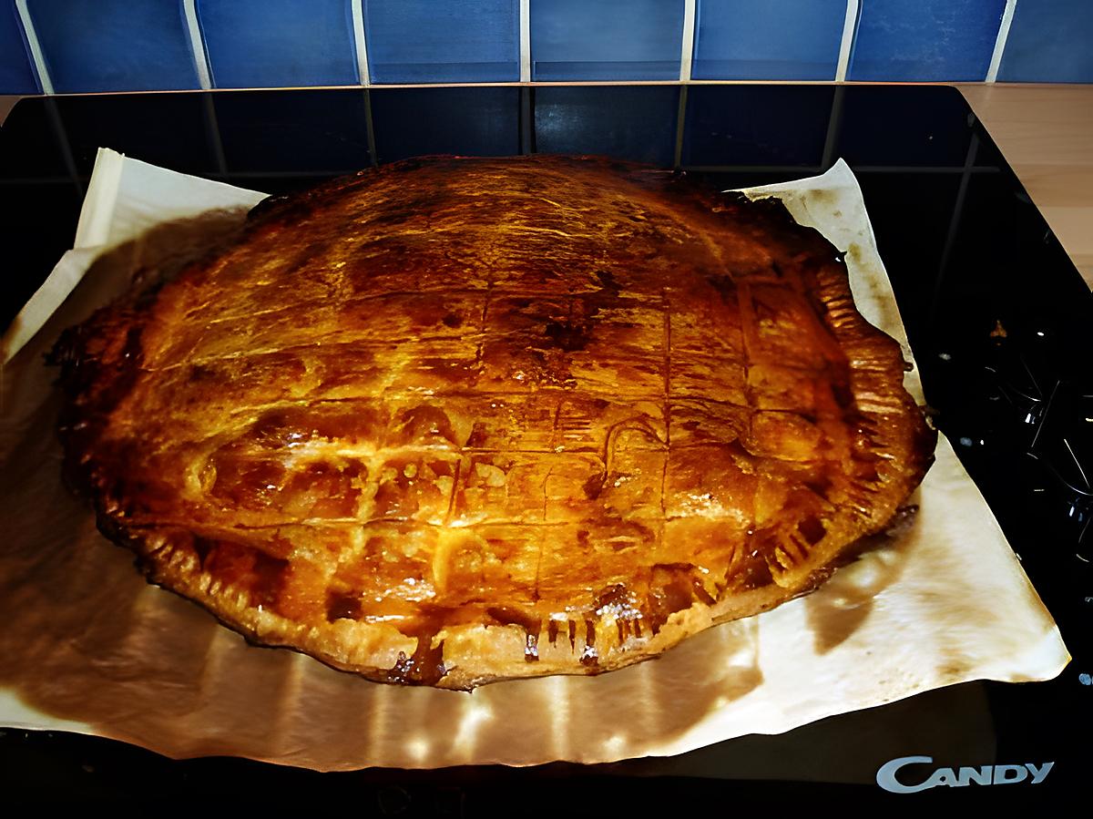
- the white brand lettering span: 61mm
- the golden brown pastry estimated length: 337mm
- dist the golden brown pastry seen at column 495, row 419 to the white brand lettering seen at column 957, row 774: 213mm
